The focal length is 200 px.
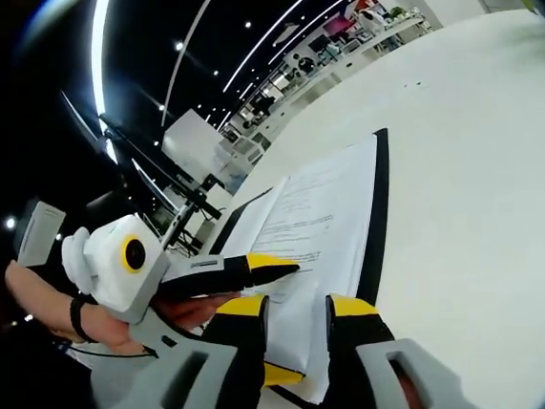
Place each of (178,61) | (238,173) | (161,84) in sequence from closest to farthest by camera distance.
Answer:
(178,61) < (161,84) < (238,173)

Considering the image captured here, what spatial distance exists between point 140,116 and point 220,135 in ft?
6.627

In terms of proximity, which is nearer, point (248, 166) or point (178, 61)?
point (178, 61)

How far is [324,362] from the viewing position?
98 millimetres

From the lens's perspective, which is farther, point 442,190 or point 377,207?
point 377,207

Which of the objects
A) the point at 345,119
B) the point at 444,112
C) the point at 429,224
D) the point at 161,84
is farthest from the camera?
the point at 161,84

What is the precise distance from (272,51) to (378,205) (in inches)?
247.98

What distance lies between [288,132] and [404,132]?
2.219ft

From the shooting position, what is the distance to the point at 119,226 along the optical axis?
0.378ft

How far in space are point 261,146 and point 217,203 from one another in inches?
60.35

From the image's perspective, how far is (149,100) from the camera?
3019mm

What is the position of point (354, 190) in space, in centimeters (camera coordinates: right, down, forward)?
(8.8, -1.5, 20.3)

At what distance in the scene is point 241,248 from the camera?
351 mm

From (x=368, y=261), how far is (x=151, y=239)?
0.170m

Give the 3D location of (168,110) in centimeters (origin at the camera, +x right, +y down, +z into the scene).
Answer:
(-246.8, -217.3, 388.4)

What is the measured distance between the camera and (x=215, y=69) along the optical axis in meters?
3.964

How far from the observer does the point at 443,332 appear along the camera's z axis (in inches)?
2.41

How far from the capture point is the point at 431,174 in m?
0.134

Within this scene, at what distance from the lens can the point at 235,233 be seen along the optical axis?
0.447 metres

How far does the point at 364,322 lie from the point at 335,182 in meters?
0.194

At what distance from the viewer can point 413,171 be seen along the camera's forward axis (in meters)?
0.154

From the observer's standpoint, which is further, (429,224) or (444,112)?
(444,112)

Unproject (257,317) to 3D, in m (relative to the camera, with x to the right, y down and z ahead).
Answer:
(-0.008, 0.048, 0.077)
